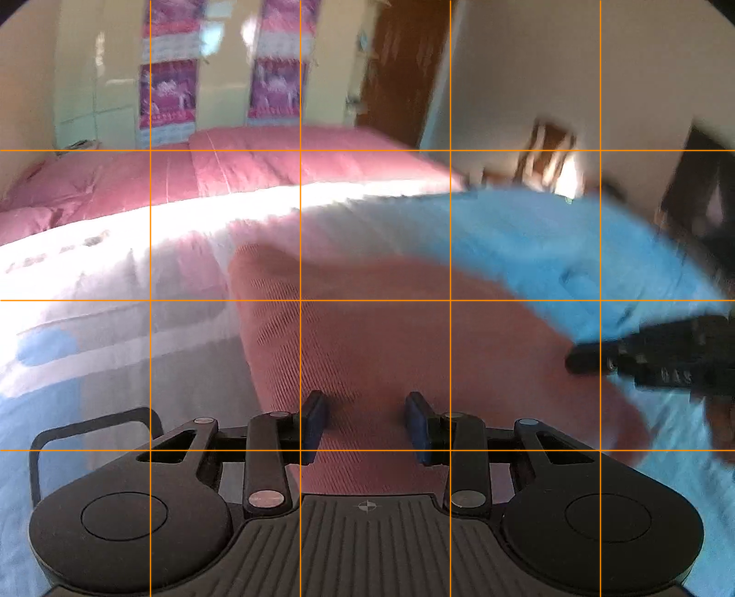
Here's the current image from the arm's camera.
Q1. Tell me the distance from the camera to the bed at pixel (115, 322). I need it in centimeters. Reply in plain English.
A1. In camera coordinates, the bed at pixel (115, 322) has a depth of 22 cm.

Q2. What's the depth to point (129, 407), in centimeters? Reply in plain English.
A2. Looking through the camera, point (129, 407) is about 18 cm away.

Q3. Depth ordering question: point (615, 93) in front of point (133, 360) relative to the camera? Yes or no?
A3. No.

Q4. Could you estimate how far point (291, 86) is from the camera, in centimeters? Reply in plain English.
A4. The depth of point (291, 86) is 198 cm.

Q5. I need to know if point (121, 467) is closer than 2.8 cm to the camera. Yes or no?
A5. No.

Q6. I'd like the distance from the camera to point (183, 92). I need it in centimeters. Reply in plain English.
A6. Point (183, 92) sits 158 cm from the camera.

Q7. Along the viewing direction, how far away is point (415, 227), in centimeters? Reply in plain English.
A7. Point (415, 227) appears at a camera distance of 42 cm.

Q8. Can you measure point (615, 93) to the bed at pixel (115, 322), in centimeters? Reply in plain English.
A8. The Euclidean distance from point (615, 93) to the bed at pixel (115, 322) measures 296 cm.

